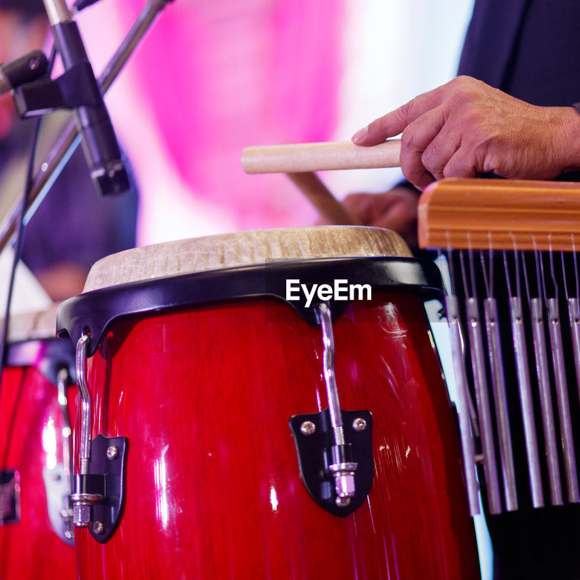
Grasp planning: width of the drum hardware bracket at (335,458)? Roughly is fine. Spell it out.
five centimetres

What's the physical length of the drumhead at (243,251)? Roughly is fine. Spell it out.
twenty-four centimetres

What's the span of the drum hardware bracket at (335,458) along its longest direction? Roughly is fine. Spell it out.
eight centimetres

